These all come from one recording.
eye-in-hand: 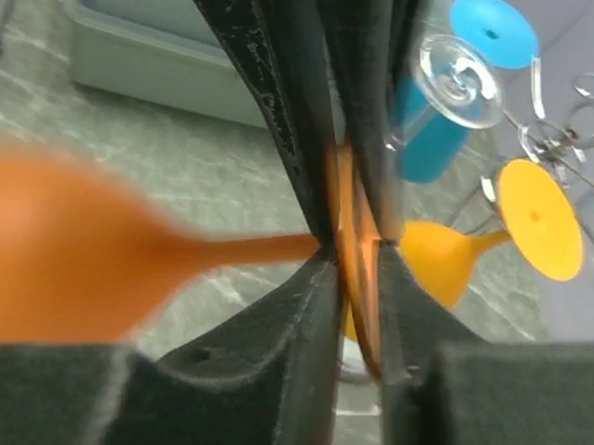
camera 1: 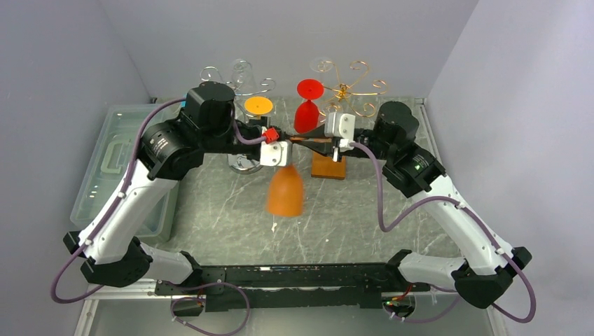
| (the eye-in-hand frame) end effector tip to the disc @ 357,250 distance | 1.9 centimetres |
